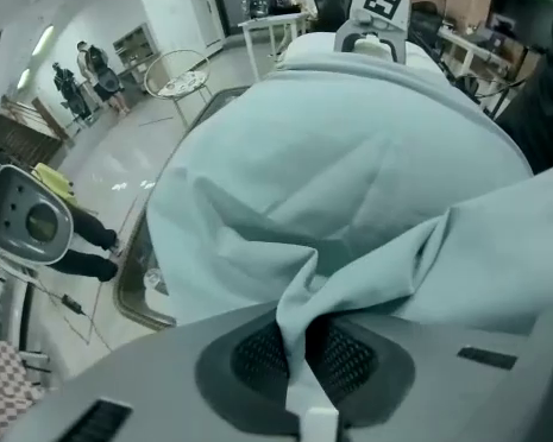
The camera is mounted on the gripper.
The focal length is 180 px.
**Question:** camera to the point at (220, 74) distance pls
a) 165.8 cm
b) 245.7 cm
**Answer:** b

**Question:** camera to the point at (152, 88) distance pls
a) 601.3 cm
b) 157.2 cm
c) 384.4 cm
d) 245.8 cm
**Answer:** d

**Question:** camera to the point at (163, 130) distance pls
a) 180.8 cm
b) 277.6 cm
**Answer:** a

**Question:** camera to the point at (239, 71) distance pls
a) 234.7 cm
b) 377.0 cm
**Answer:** a

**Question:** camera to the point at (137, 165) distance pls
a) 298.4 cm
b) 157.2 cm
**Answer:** b

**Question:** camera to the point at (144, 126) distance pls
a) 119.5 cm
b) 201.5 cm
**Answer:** b

